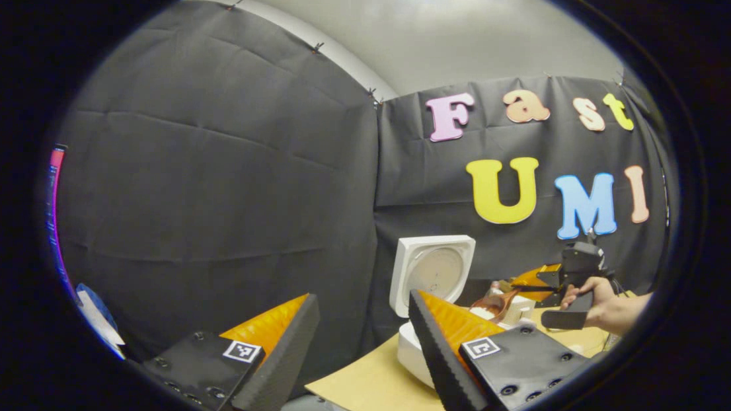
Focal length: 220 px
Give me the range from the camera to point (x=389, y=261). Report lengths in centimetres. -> 112.2 cm, roughly.
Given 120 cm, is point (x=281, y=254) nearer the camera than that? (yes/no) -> Yes
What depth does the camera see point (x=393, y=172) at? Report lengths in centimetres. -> 123.3 cm.
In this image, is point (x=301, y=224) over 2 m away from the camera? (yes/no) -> No
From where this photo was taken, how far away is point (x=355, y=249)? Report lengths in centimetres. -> It's about 110.1 cm away.
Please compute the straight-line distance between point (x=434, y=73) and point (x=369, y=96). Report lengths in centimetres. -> roughly 182.2 cm
